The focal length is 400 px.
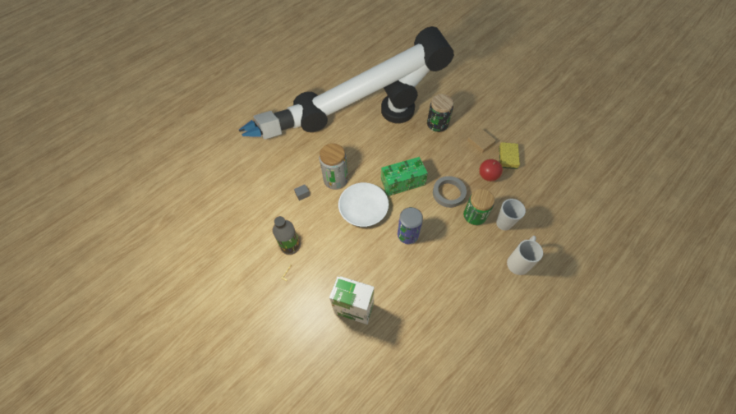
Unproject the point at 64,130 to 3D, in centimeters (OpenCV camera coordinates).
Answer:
(-108.9, -27.5, 143.8)

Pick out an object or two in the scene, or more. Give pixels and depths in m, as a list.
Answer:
- mug (528, 252): 1.158 m
- bowl (363, 204): 1.277 m
- box (403, 176): 1.248 m

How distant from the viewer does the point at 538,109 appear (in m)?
1.470

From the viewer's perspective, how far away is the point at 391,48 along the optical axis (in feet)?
5.361

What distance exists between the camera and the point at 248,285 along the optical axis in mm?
1156

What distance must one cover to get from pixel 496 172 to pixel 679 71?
950 mm

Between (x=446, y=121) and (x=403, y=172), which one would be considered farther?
(x=446, y=121)

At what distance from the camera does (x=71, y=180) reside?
133.5 cm

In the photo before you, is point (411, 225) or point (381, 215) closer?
point (411, 225)

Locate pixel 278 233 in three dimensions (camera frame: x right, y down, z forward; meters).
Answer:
(-0.242, 0.073, 1.090)

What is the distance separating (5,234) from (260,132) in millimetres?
846

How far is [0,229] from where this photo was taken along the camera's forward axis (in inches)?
49.15

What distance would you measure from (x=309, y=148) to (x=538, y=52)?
100.7cm

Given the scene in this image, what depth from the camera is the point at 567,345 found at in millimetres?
1071

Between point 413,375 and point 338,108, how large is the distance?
33.45 inches

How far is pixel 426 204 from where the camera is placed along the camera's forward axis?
128.1 cm

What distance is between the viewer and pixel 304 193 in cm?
126.9

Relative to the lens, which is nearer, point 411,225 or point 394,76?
point 411,225
